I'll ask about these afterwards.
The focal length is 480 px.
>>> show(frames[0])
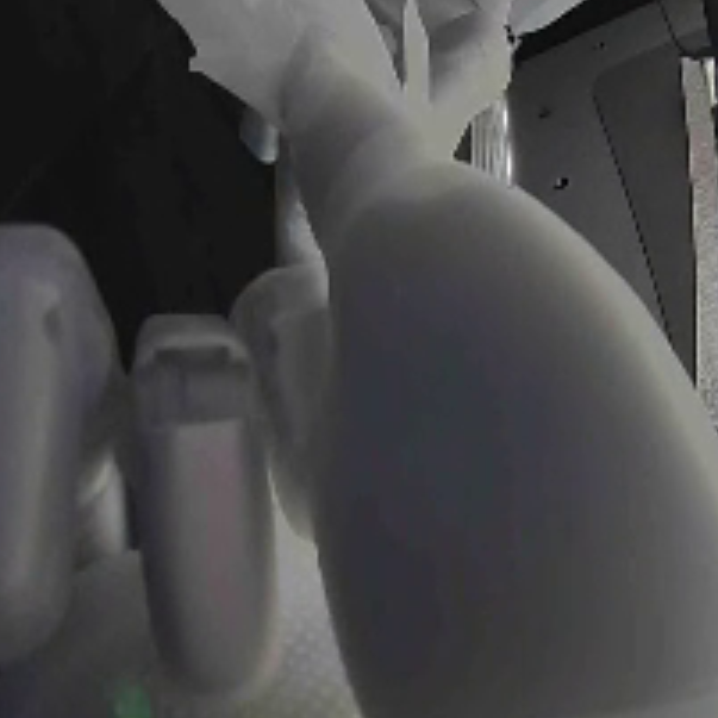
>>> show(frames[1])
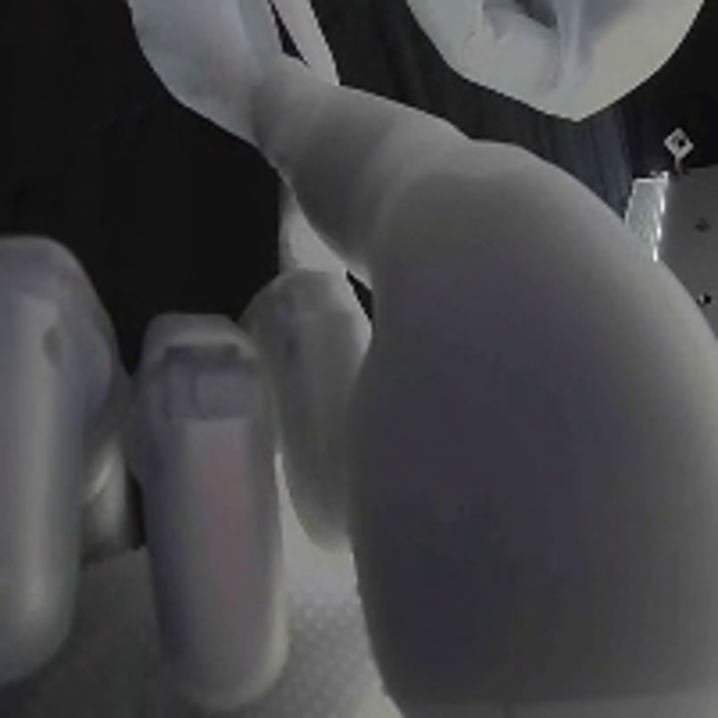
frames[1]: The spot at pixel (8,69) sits 39.5 centimetres from the camera.
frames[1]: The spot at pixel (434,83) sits 95.9 centimetres from the camera.
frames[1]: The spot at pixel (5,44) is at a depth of 38.7 centimetres.
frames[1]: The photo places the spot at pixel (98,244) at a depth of 48.5 centimetres.
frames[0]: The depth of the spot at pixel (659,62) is 175.8 centimetres.
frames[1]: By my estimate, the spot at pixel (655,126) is 210.6 centimetres from the camera.
